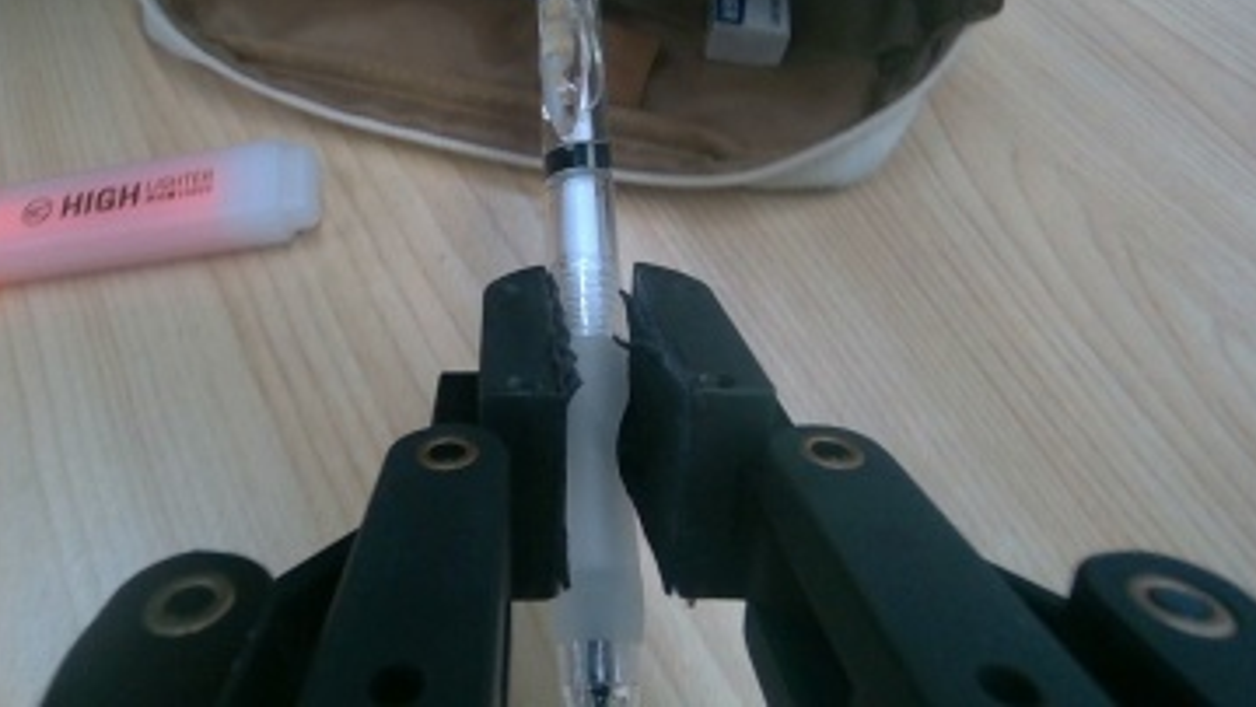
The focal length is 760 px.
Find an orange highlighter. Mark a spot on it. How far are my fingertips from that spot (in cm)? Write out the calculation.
Where the fingertips would meet: pixel (583, 330), depth ≈ 11.2 cm
Orange highlighter: pixel (61, 218), depth ≈ 17.4 cm
Ahead = object depth - fingertip depth = 17.4 - 11.2 = 6.2 cm
Right of the fingertips ≈ -11.5 cm
Down from the fingertips ≈ -2.2 cm
Distance = √(ahead² + right² + down²) = √(6.2² + (-11.5)² + (-2.2)²) = 13.2 cm
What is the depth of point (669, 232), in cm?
17.3
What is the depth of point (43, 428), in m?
0.164
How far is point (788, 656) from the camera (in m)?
0.065
